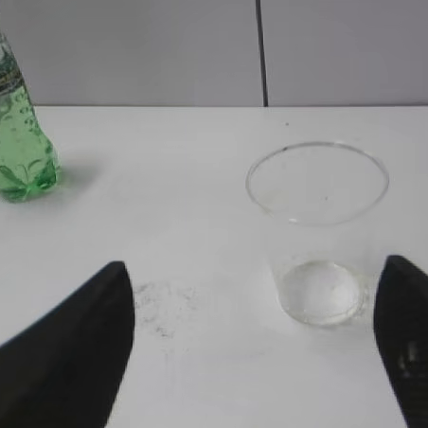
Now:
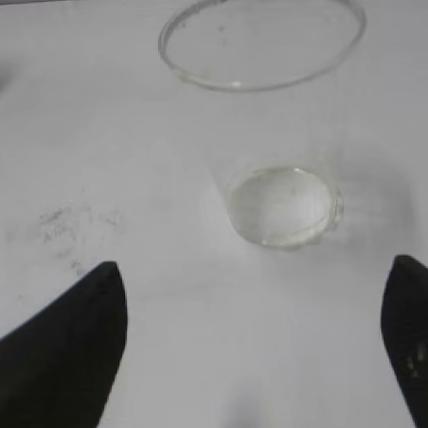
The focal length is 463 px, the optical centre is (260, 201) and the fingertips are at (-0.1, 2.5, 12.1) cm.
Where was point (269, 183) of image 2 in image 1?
[312, 274]
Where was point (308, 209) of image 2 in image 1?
[341, 297]
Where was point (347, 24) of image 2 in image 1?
[376, 174]
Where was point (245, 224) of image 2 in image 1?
[292, 305]
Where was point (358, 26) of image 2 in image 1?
[384, 182]
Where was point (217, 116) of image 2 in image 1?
[281, 232]
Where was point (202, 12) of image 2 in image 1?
[274, 158]
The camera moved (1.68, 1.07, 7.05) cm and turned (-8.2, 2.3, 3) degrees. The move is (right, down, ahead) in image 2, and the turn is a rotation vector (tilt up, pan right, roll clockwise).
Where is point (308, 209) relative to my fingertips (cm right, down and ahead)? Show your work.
In image 1: (341, 297)
Lens distortion: small
With the camera's turn undone = (341, 297) rotated by (8.2, -2.3, -3) degrees = (324, 225)
Disparity in x = 324 − 308 = 16 px
Pixels from centre = 324 − 260 = 64 px
Depth = (focal length × move right − pixels from centre × move ahead) / disparity = (463 × 1.68 − 64 × 7.05) / 16 = (777.84 − 451.2) / 16 = 326.64 / 16 = 20.4 cm
Right of the camera = (x − centre x) × depth / focal length = (308 − 260) × 20.4 / 463 = 2.1 cm
Down from the camera = (y − centre y) × depth / focal length = (209 − 201) × 20.4 / 463 = 0.4 cm
Offset = (right, down, depth) − fingertips = (2.1, 0.4, 20.4) − (-0.1, 2.5, 12.1) = (2.2, -2.1, 8.3) cm
Between the fingers? no
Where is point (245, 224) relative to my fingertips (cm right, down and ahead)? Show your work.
In image 1: (292, 305)
Lens distortion: small
With the camera's turn undone = (292, 305) rotated by (8.2, -2.3, -3) degrees = (276, 236)
Disparity in x = 276 − 245 = 31 px
Pixels from centre = 276 − 260 = 16 px
Depth = (focal length × move right − pixels from centre × move ahead) / disparity = (463 × 1.68 − 16 × 7.05) / 31 = (777.84 − 112.8) / 31 = 665.04 / 31 = 21.5 cm
Right of the camera = (x − centre x) × depth / focal length = (245 − 260) × 21.5 / 463 = -0.7 cm
Down from the camera = (y − centre y) × depth / focal length = (224 − 201) × 21.5 / 463 = 1.1 cm
Offset = (right, down, depth) − fingertips = (-0.7, 1.1, 21.5) − (-0.1, 2.5, 12.1) = (-0.6, -1.4, 9.4) cm
Between the fingers? no
